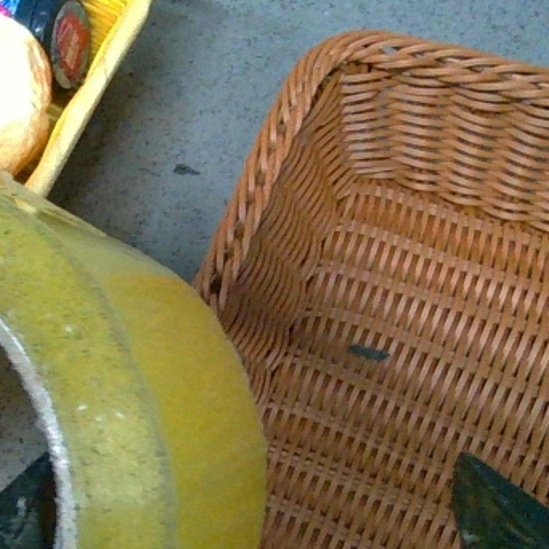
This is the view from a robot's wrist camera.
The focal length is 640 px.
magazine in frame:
nope
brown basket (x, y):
(447, 109)
